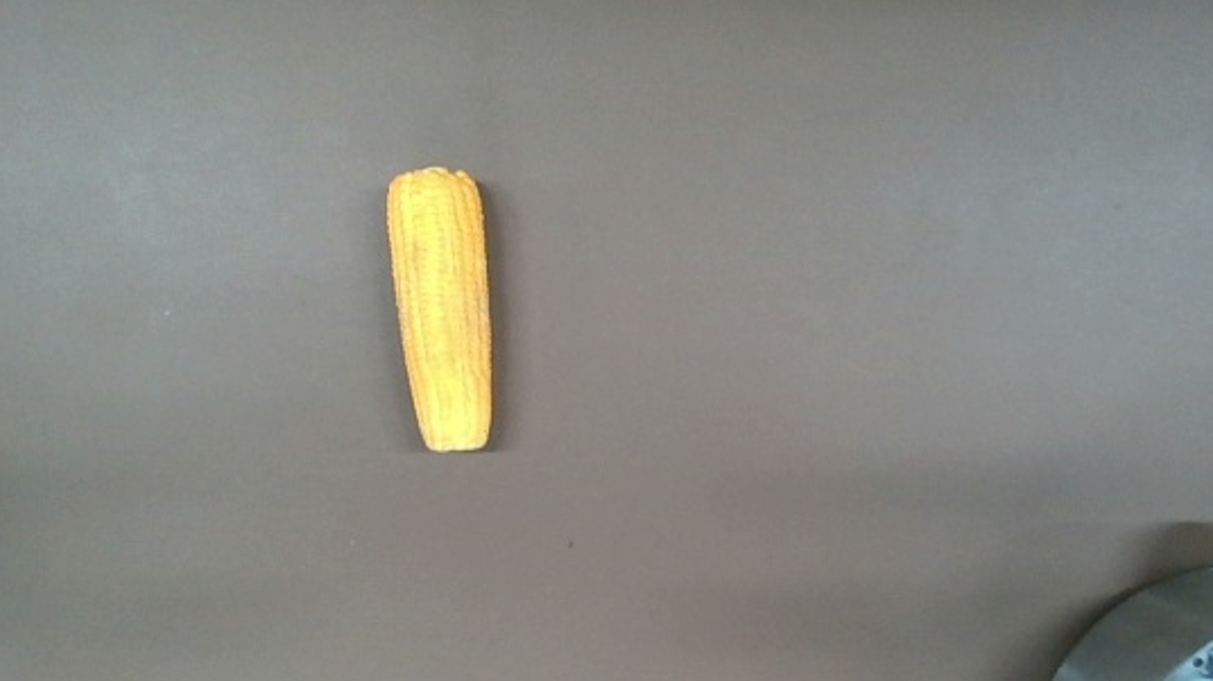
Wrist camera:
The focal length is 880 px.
[request] Please work out how wide the corn is.
[a] 0.048 m [b] 0.101 m
[reply] a
[request] What's the physical length of the corn?
[a] 0.095 m [b] 0.151 m
[reply] b
[request] At what distance from the camera does the corn appear?
[a] 0.321 m [b] 0.461 m
[reply] b
